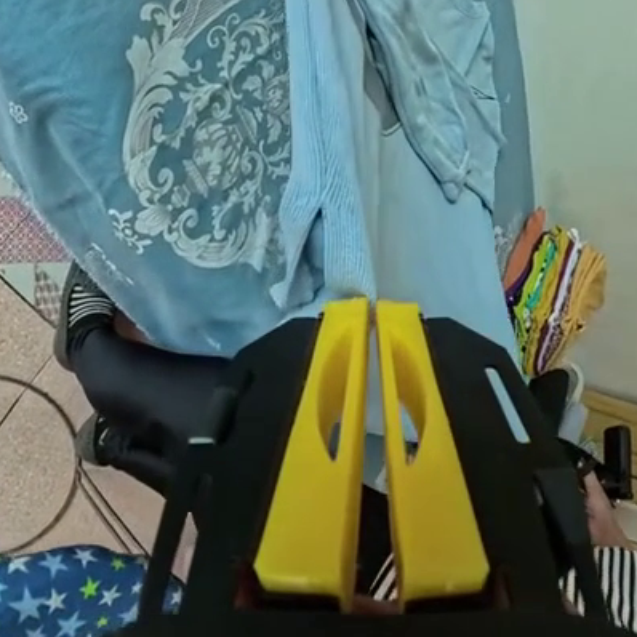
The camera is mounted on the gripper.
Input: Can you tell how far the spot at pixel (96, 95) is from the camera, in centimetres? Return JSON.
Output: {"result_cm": 45.3}
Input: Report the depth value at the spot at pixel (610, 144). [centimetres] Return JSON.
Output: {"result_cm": 139.2}
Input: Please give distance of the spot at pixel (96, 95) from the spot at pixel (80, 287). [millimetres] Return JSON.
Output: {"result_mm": 841}
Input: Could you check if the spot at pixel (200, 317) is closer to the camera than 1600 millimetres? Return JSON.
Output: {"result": true}
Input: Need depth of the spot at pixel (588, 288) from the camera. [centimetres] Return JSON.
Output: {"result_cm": 157.3}
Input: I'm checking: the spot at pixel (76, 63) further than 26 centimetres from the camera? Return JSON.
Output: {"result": true}
